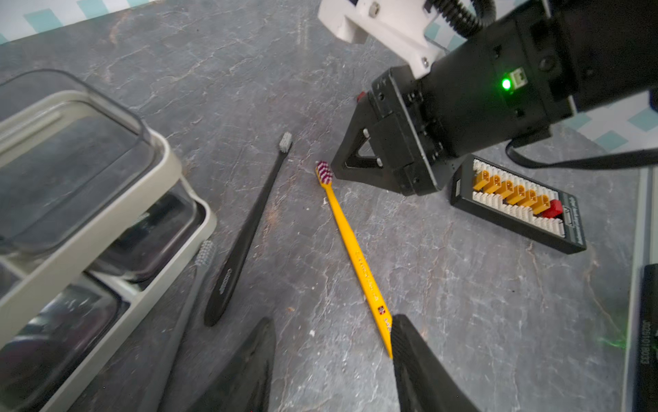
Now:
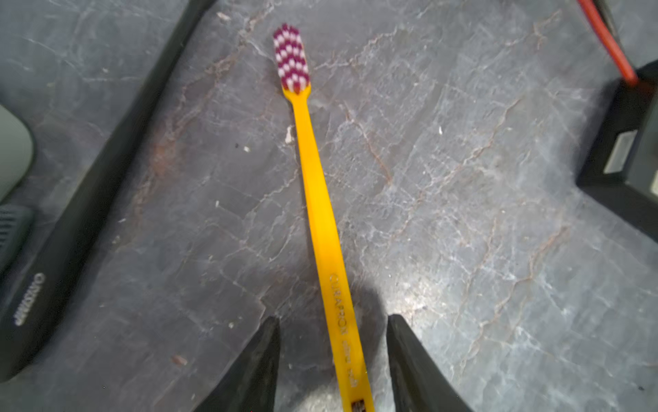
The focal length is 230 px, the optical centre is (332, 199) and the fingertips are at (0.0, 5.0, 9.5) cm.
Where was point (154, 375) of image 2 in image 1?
[279, 318]
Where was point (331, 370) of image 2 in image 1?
[364, 302]
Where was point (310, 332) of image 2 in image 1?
[351, 285]
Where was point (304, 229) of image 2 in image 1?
[339, 239]
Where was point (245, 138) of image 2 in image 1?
[306, 205]
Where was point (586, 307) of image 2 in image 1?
[474, 256]
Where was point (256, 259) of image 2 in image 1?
[319, 255]
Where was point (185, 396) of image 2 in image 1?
[295, 327]
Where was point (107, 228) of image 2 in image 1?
[250, 251]
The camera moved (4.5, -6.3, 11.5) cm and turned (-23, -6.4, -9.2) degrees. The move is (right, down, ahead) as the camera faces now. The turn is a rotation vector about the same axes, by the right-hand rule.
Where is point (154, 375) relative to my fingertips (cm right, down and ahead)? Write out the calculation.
Match in image 1: (279, 318)
Lens distortion: small
With the camera's turn undone = (279, 318) rotated by (23, 6.4, 9.2) degrees = (301, 209)
Parallax in y = 209 − 375 = -166 px
Pixels from centre = 209 − 199 = 10 px
Depth = (focal length × move down − pixels from centre × move ahead) ÷ parallax = (230 × (-6.3) − 10 × 11.5) ÷ (-166) = (-1449 − 115) ÷ (-166) = -1564 ÷ (-166) = 9.4 cm
Right of the camera ≈ -7.3 cm
Down from the camera ≈ 6.7 cm
From the fingertips = (right, down, depth) − fingertips = (-7.3, 6.7, 9.4) − (0.0, 5.0, 9.5) = (-7.3, 1.7, -0.1) cm
Would closing now pinch that exact spot? no
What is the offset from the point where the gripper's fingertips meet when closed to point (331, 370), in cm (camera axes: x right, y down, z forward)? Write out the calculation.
Match in image 1: (364, 302)
Lens distortion: small
With the camera's turn undone = (364, 302) rotated by (23, 6.4, 9.2) degrees = (378, 210)
Parallax in y = 210 − 370 = -160 px
Pixels from centre = 210 − 199 = 11 px
Depth = (focal length × move down − pixels from centre × move ahead) ÷ parallax = (230 × (-6.3) − 11 × 11.5) ÷ (-160) = (-1449 − 126.5) ÷ (-160) = -1575.5 ÷ (-160) = 9.8 cm
Right of the camera ≈ 0.0 cm
Down from the camera ≈ 6.8 cm
From the fingertips = (right, down, depth) − fingertips = (0.0, 6.8, 9.8) − (0.0, 5.0, 9.5) = (0.0, 1.8, 0.3) cm
Would closing now pinch that exact spot? maybe
